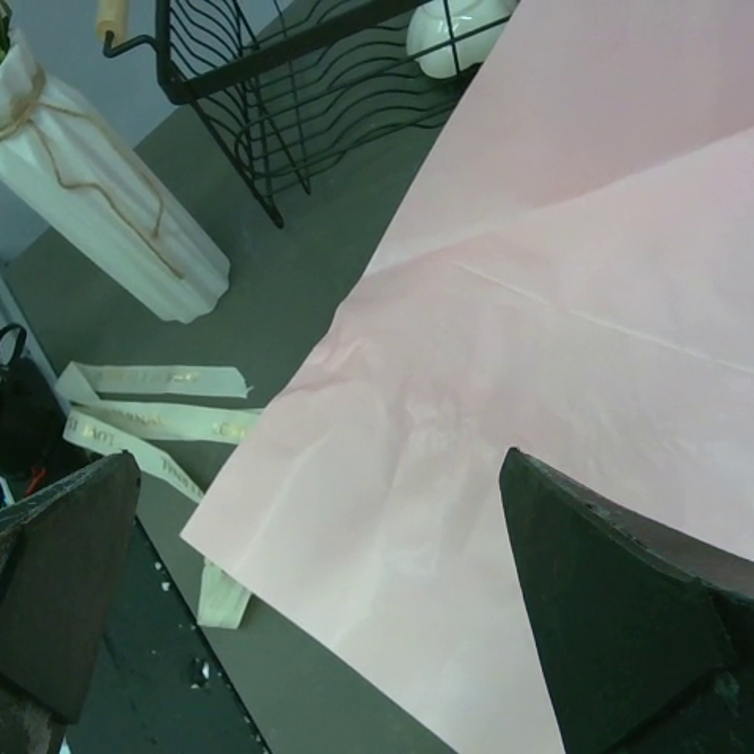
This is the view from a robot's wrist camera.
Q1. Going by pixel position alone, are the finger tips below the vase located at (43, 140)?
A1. Yes.

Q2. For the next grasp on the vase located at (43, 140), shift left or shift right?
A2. Left for the vase located at (43, 140).

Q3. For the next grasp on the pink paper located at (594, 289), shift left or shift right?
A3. Right for the pink paper located at (594, 289).

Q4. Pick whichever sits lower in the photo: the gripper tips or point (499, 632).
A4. Point (499, 632) is lower in the photo.

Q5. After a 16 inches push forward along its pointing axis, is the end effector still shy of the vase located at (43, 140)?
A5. No.

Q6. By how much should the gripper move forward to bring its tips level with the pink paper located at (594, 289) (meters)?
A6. 0.231 meters.

